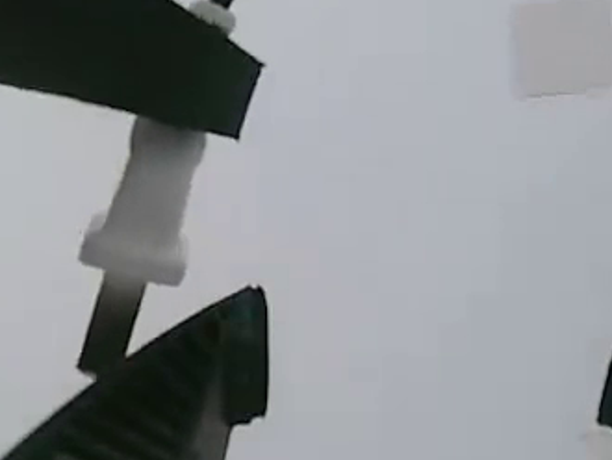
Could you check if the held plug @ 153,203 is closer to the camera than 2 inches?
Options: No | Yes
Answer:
No
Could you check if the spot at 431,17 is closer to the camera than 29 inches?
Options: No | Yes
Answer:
Yes
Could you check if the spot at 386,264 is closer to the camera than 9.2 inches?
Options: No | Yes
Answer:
No
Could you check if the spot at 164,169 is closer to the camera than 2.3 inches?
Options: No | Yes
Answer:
No
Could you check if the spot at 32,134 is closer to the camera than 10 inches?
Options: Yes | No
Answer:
No
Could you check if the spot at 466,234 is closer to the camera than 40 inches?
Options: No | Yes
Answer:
Yes
